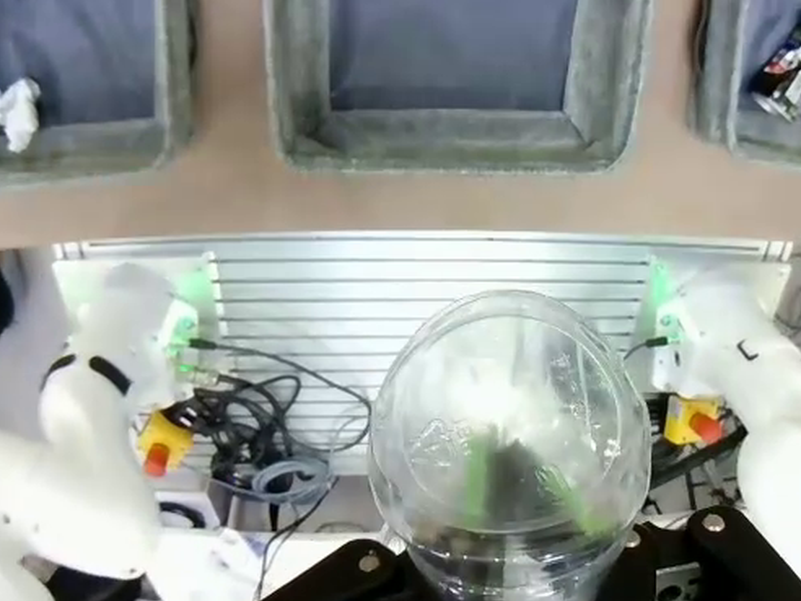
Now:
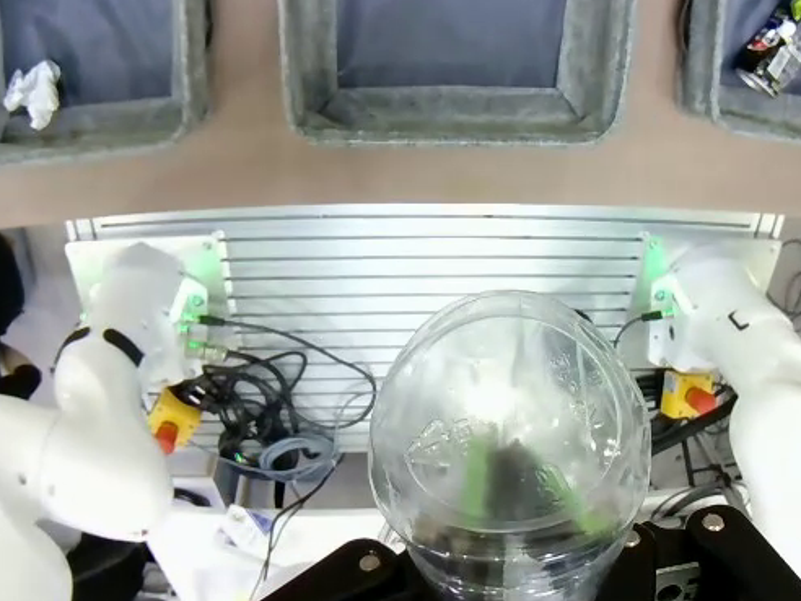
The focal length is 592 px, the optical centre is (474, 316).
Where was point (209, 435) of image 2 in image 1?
[201, 456]
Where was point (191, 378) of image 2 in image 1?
[182, 400]
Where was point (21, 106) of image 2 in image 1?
[0, 126]
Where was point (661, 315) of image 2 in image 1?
[667, 341]
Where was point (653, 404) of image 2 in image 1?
[657, 428]
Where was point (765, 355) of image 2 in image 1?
[775, 387]
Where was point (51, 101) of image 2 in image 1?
[30, 122]
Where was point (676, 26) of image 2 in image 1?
[691, 47]
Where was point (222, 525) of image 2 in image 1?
[215, 547]
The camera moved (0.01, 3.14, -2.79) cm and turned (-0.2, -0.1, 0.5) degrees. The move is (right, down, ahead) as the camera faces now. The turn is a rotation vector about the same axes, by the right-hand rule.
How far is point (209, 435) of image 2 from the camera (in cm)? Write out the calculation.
In image 1: (201, 456)
Lens distortion: too large to triangulate
Depth by eye ≈ 91.1 cm
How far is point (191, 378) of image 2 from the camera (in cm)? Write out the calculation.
In image 1: (182, 400)
Lens distortion: too large to triangulate
Depth by eye ≈ 81.2 cm
